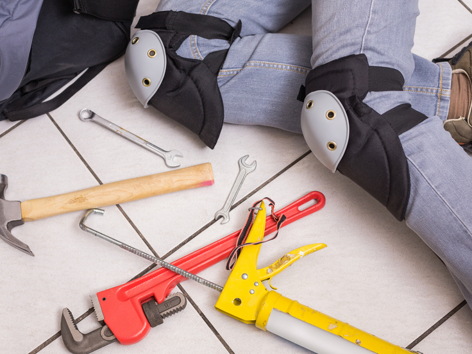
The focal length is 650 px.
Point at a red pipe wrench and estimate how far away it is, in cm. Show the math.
Pixel: (157, 289)
Edge pixels: (67, 345), (320, 193)
Apparent span = sqrt((320 - 67)**2 + (345 - 193)**2) = 295 px
Real span ~ 41.8 cm
Depth = focal length * real span / apparent span = 650 * 41.8 / 295 = 92.1 cm
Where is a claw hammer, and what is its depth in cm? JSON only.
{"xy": [86, 197], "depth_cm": 95.6}
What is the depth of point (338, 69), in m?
0.856
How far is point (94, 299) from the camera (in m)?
0.927
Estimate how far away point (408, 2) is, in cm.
90.9
